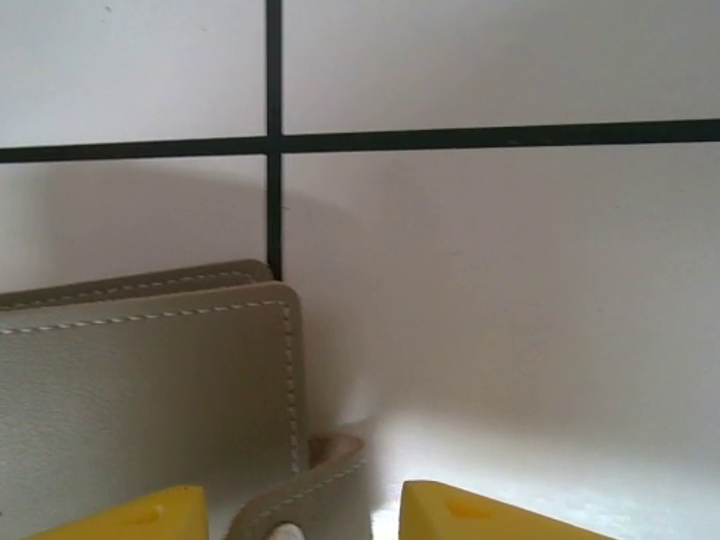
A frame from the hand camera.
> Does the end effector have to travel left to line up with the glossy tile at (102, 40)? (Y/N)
Y
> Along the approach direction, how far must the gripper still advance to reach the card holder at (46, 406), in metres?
0.014 metres
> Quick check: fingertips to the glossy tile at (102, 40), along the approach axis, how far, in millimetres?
79 millimetres
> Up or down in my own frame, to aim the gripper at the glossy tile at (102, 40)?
up
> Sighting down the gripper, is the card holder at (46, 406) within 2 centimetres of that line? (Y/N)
N
